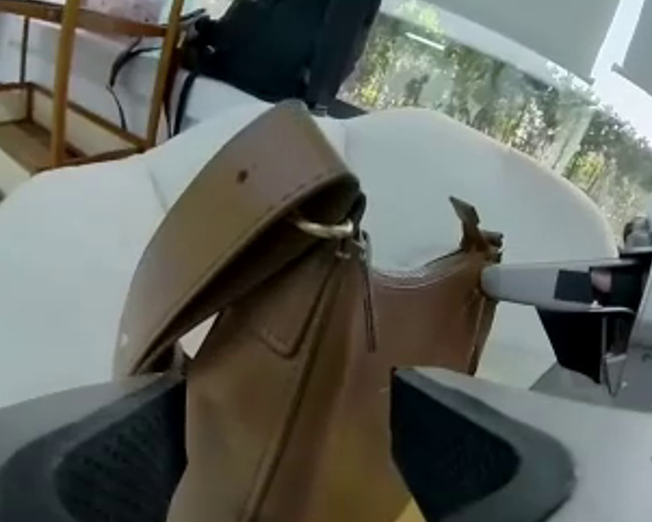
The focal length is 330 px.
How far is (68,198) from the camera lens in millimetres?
216

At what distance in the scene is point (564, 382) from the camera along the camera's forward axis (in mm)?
392

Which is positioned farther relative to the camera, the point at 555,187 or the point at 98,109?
the point at 98,109

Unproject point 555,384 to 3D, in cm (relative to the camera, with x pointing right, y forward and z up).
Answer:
(30.8, 39.3, -17.3)

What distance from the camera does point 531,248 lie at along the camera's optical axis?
0.43 meters

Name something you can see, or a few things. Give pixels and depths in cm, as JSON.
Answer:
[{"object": "black backpack", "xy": [304, 7], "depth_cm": 56.6}]

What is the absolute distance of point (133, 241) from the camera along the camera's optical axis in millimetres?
248

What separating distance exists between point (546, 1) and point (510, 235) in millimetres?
600

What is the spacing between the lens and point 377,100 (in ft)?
2.81

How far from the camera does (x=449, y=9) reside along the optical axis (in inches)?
23.86

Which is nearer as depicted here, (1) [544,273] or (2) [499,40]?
(1) [544,273]

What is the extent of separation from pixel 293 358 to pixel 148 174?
0.894 ft

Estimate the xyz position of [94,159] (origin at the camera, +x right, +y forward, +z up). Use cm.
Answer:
(-45.0, 52.2, 18.8)

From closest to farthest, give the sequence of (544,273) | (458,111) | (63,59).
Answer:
(544,273), (63,59), (458,111)

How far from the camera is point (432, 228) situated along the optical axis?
1.352ft

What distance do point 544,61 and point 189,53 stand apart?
83.6 cm

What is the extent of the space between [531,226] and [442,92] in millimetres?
563

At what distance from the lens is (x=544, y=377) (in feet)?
1.32
